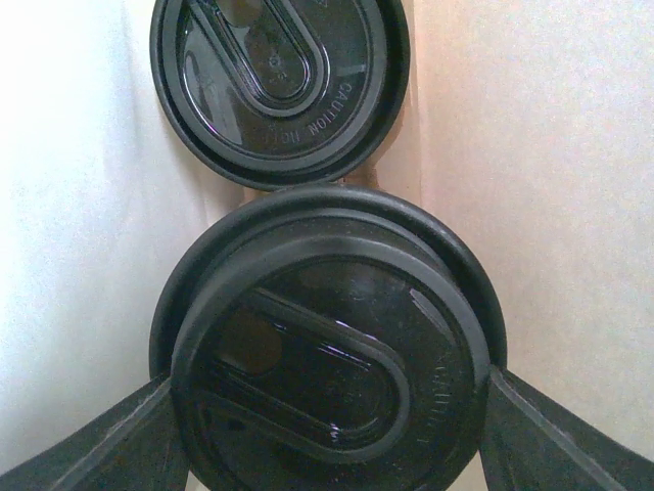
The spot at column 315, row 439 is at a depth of 91 millimeters.
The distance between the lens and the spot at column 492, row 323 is 100 millimeters.
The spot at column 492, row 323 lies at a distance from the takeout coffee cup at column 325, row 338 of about 44 millimeters.
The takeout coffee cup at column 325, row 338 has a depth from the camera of 88 millimeters.
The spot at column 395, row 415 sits 90 millimeters from the camera.
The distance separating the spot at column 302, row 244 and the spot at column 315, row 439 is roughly 45 millimeters.
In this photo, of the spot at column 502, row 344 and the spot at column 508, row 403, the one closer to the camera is the spot at column 508, row 403.
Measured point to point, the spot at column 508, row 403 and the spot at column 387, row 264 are 34 millimeters apart.
